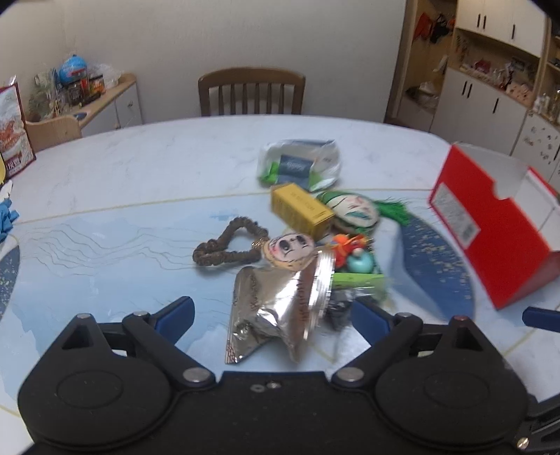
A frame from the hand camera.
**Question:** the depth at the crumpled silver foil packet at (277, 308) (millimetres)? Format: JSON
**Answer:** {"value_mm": 131}

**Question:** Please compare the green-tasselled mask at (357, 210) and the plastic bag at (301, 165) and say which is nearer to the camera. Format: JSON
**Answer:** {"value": "green-tasselled mask"}

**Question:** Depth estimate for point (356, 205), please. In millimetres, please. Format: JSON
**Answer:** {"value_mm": 271}

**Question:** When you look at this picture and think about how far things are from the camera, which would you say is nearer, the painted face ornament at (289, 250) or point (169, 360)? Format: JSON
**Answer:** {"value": "point (169, 360)"}

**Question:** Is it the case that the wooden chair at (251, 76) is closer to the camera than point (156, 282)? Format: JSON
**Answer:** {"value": false}

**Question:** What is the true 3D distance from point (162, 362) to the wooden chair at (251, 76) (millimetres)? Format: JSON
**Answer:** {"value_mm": 1124}

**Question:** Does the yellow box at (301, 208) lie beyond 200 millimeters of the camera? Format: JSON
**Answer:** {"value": true}

